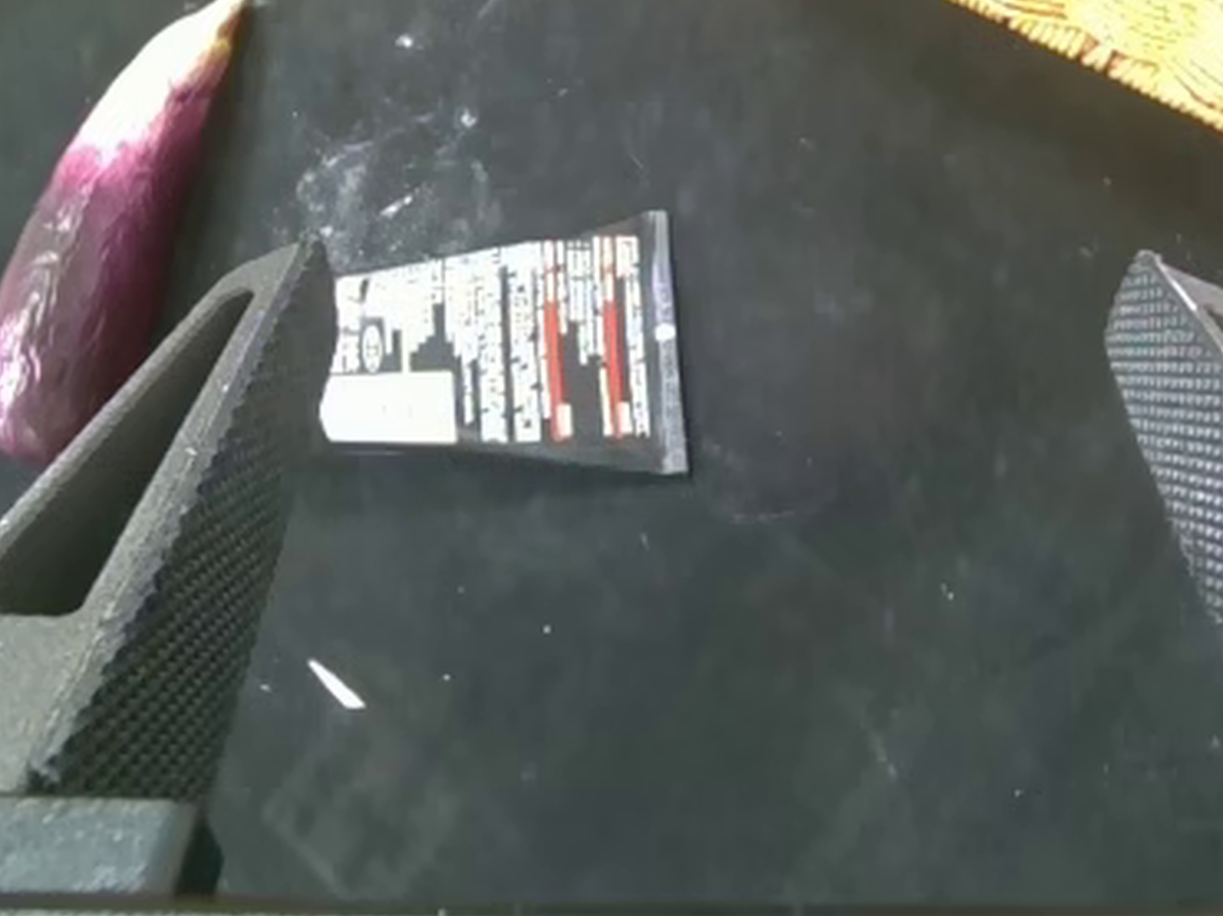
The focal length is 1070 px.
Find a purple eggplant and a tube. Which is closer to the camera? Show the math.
Purple eggplant: at (74, 311), depth ≈ 33.3 cm
Tube: at (506, 344), depth ≈ 29.9 cm
Comparison: 29.9 < 33.3
Closer: tube
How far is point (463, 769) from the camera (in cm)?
30.3
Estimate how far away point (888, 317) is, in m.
0.29
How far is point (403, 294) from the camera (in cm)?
30.1
